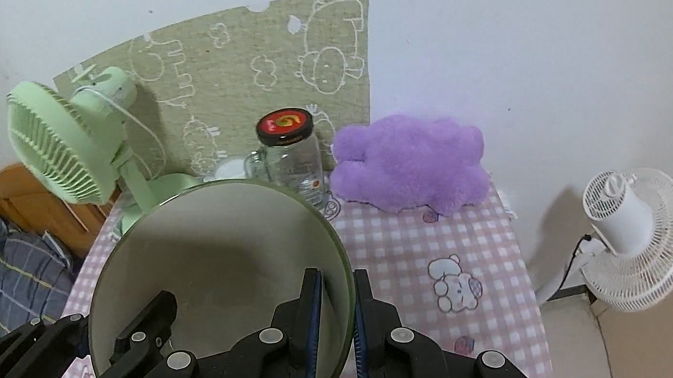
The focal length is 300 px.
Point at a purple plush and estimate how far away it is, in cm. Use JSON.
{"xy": [401, 161], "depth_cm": 37.5}
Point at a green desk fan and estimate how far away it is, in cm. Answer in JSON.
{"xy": [91, 166], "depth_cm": 24.1}
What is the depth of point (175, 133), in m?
0.454
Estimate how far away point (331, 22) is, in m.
0.327
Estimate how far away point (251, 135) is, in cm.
45.7
